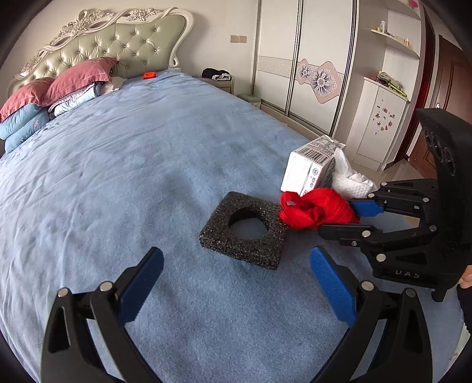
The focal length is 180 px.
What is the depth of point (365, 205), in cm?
14.5
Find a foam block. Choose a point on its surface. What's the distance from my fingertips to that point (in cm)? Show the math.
Where the fingertips would meet: pixel (236, 245), depth ≈ 13.1 cm
Foam block: pixel (262, 252), depth ≈ 12.9 cm
Forward = object depth − fingertip depth = 12.9 − 13.1 = -0.2 cm
Right of the fingertips ≈ 1.9 cm
Down from the fingertips ≈ 0.5 cm
Straight-line distance = √(forward² + right² + down²) = √((-0.2)² + 1.9² + 0.5²) = 2.0 cm
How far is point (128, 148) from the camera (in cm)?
27.4
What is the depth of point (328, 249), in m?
0.153
